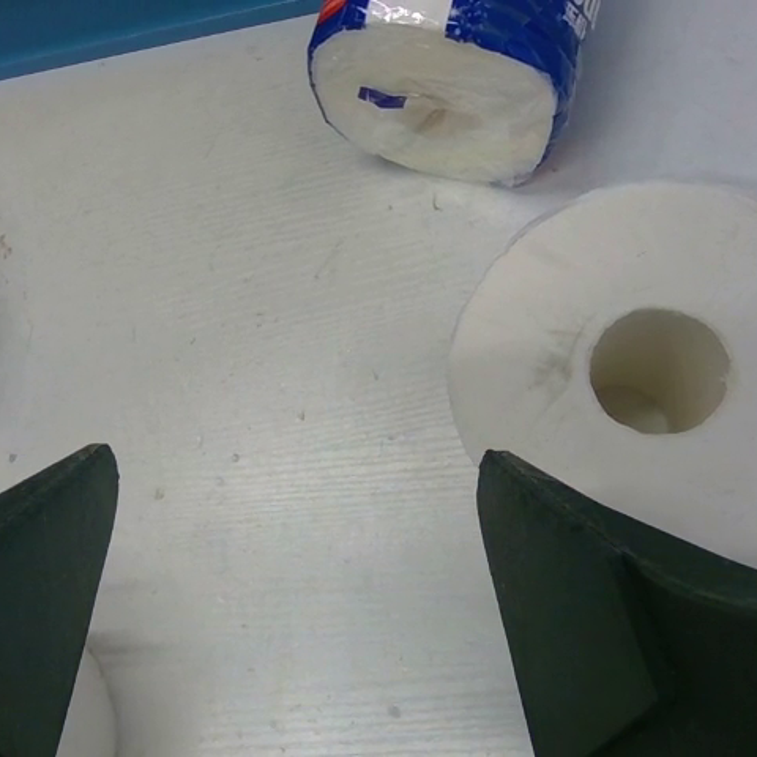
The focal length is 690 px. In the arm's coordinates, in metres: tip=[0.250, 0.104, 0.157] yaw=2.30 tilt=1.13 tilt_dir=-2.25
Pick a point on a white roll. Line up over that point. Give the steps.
White roll: at (678, 358)
Spot straight below the gripper: (420, 498)
Offset right in the image ≈ 0.094 m
Offset up in the image ≈ 0.036 m
Image right, in the arm's axes = (cos(yaw), sin(yaw)) = (cos(2.30), sin(2.30)) = (-0.666, 0.746)
Image up, in the arm's axes = (-sin(yaw), cos(yaw)) = (-0.746, -0.666)
Move = offset right × image right + offset up × image up = 0.094 × (-0.666, 0.746) + 0.036 × (-0.746, -0.666) = (-0.089, 0.046) m
Target = tip + move = (0.250, 0.104) + (-0.089, 0.046) = (0.161, 0.150) m
Length of the move = √((-0.089)² + 0.046²) = 0.100 m
Lined up before the move (within 0.02 m)? 0.100 ≥ 0.02, so no
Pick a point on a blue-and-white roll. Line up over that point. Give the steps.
Blue-and-white roll: at (440, 74)
Spot straight below the gripper: (420, 498)
Offset right in the image ≈ 0.028 m
Offset up in the image ≈ 0.145 m
Image right, in the arm's axes = (cos(yaw), sin(yaw)) = (cos(2.30), sin(2.30)) = (-0.666, 0.746)
Image up, in the arm's axes = (-sin(yaw), cos(yaw)) = (-0.746, -0.666)
Move = offset right × image right + offset up × image up = 0.028 × (-0.666, 0.746) + 0.145 × (-0.746, -0.666) = (-0.127, -0.076) m
Target = tip + move = (0.250, 0.104) + (-0.127, -0.076) = (0.123, 0.028) m
Length of the move = √((-0.127)² + (-0.076)²) = 0.148 m
Lined up before the move (within 0.02 m)? 0.148 ≥ 0.02, so no
